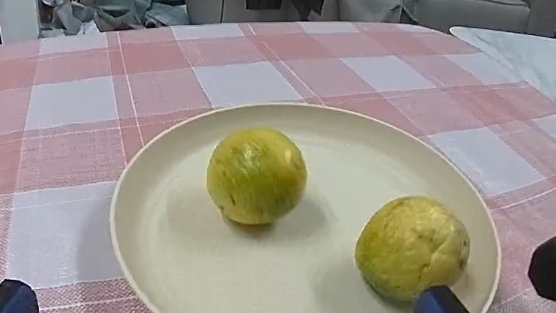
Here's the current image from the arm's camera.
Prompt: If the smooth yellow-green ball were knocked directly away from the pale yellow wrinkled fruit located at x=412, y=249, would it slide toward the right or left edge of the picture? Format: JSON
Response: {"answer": "left"}

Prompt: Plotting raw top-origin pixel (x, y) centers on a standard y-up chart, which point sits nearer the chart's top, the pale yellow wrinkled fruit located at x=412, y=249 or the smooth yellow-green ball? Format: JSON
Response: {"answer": "the pale yellow wrinkled fruit"}

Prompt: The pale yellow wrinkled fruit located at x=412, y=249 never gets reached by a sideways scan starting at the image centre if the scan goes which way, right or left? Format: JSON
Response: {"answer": "left"}

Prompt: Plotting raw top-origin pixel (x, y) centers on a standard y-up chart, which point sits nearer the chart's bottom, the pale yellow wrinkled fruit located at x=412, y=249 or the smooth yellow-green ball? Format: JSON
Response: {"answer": "the smooth yellow-green ball"}

